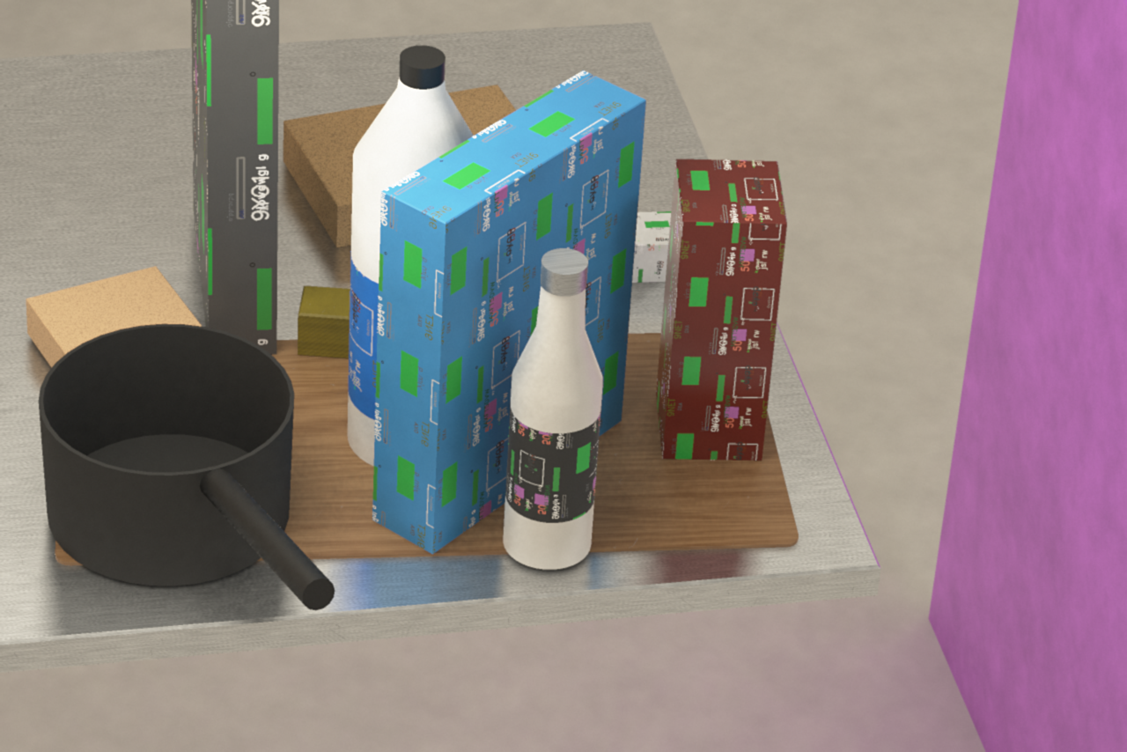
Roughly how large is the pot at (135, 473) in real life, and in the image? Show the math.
Real size ≈ 16.3 cm
Edge pixels: (45, 481), (291, 462)
Apparent size = √((291 - 45)² + (481 - 462)²) = 247 px
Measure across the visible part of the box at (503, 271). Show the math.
Real size ≈ 28.5 cm
Edge pixels: (485, 516), (516, 111)
Apparent size = √((516 - 485)² + (516 - 111)²) = 406 px
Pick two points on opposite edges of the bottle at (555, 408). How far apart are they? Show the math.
Real size ≈ 5.8 cm
Edge pixels: (511, 406), (599, 411)
Apparent size = √((599 - 511)² + (411 - 406)²) = 88 px
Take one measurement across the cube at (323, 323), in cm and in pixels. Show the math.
Real size ≈ 5.0 cm
Edge pixels: (323, 355), (324, 287)
Apparent size = √((324 - 323)² + (355 - 287)²) = 68 px
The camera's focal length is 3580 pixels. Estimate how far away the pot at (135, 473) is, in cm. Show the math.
Distance from the camera = focal length · real size / apparent size = 3580 · 16.3 / 247 = 236.3 cm
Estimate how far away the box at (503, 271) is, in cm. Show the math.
Distance from the camera = focal length · real size / apparent size = 3580 · 28.5 / 406 = 251.3 cm
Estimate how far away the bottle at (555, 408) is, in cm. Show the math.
Distance from the camera = focal length · real size / apparent size = 3580 · 5.8 / 88 = 236.0 cm
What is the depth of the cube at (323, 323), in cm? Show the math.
Distance from the camera = focal length · real size / apparent size = 3580 · 5.0 / 68 = 263.2 cm
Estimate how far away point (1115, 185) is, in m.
2.885
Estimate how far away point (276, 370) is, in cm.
242.8
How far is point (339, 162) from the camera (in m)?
2.742
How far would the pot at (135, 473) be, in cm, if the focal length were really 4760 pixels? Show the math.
Distance from the camera = focal length · real size / apparent size = 4760 · 16.3 / 247 = 314.1 cm
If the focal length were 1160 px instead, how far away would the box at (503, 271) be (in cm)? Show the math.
Distance from the camera = focal length · real size / apparent size = 1160 · 28.5 / 406 = 81.4 cm
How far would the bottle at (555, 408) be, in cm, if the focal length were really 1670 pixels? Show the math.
Distance from the camera = focal length · real size / apparent size = 1670 · 5.8 / 88 = 110.1 cm
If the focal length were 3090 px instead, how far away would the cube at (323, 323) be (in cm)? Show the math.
Distance from the camera = focal length · real size / apparent size = 3090 · 5.0 / 68 = 227.2 cm
